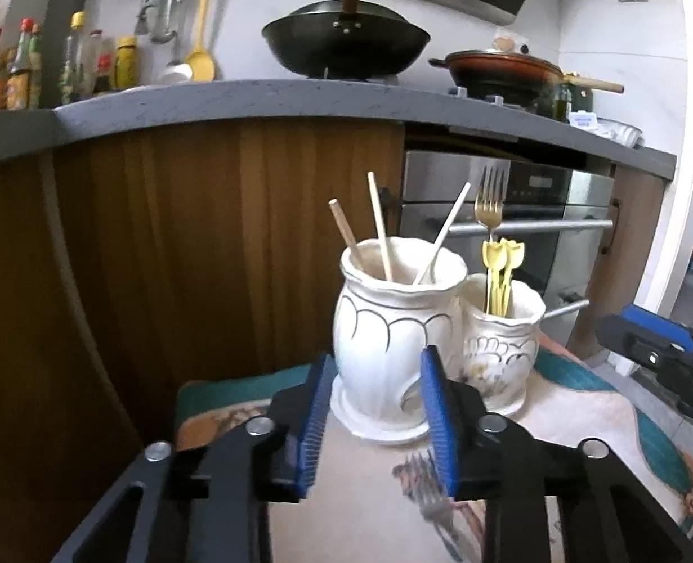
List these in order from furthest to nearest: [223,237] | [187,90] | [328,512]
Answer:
[223,237]
[187,90]
[328,512]

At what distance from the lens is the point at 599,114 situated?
94.4 centimetres

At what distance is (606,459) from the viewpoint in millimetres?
57

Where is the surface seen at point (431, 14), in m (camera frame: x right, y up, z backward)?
(0.253, 0.866, -0.851)

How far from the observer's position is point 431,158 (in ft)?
1.52

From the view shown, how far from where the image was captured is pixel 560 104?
88.6cm

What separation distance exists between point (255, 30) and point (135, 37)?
1.090ft

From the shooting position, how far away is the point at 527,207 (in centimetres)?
56.3

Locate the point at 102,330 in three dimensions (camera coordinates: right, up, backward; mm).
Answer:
(-349, -70, -401)

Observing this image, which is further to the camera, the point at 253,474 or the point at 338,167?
the point at 338,167

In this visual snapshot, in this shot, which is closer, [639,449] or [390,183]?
[639,449]

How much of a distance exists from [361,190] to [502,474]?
422 mm

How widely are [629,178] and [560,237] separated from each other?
0.34m

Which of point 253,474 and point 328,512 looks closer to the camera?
point 253,474

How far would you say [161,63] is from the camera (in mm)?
678

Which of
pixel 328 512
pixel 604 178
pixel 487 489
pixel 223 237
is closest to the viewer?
pixel 487 489

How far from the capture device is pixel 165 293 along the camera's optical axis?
0.42m

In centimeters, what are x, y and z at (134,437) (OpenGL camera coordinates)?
(-38.3, -27.6, -48.8)

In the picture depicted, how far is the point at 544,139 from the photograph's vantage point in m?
0.48

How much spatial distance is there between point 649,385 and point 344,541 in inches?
54.68

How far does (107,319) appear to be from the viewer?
39.8 cm

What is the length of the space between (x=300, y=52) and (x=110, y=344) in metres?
0.60

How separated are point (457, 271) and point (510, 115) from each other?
37.2 centimetres
